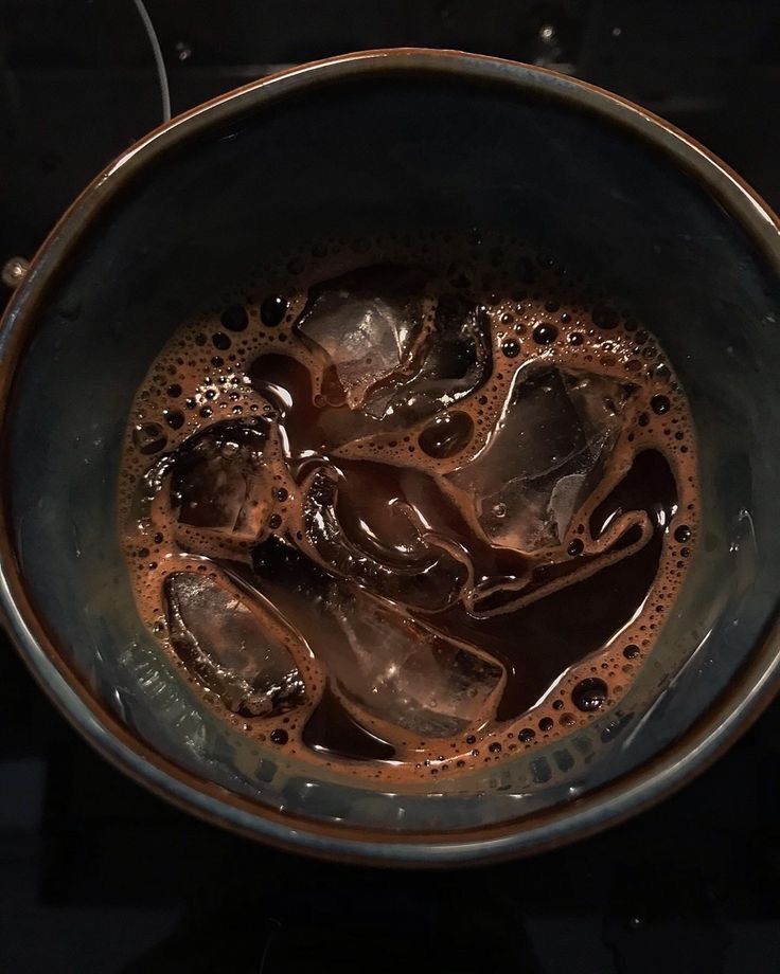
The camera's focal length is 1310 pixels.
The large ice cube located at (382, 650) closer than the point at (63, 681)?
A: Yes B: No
B
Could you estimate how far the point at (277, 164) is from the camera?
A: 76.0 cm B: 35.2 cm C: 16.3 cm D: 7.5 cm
C
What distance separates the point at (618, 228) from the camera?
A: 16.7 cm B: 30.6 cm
A
